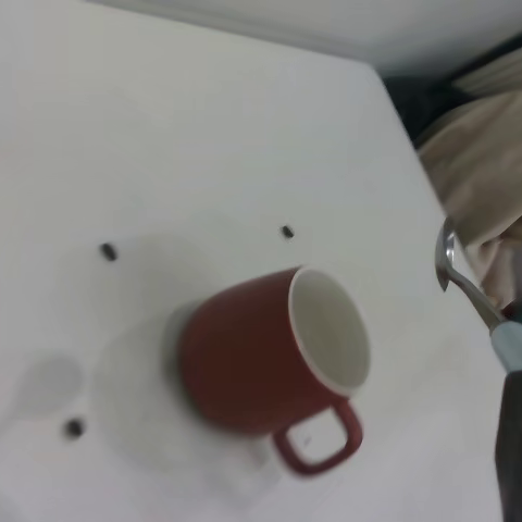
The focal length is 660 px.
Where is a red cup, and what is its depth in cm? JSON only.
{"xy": [274, 350], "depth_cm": 34.2}
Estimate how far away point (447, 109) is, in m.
1.139
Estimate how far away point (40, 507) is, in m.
0.287
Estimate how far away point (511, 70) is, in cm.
128.1
